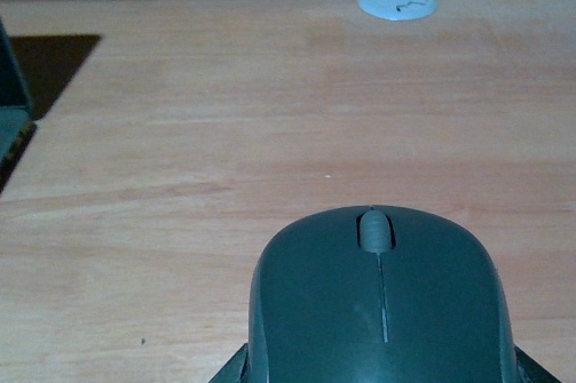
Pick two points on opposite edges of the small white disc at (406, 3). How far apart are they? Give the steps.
True span ≈ 6.6 cm
Opposite edges: (358, 3), (436, 3)
Span in the image = 436 − 358 = 78 px
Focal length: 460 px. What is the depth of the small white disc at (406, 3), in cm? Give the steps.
Depth = focal length × true span / span in the image = 460 × 6.6 / 78 = 38.9 cm
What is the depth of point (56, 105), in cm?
28.3
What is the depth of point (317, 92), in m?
0.296
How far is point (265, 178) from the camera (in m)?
0.240
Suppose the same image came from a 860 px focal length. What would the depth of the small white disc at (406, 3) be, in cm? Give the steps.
Depth = focal length × true span / span in the image = 860 × 6.6 / 78 = 72.8 cm
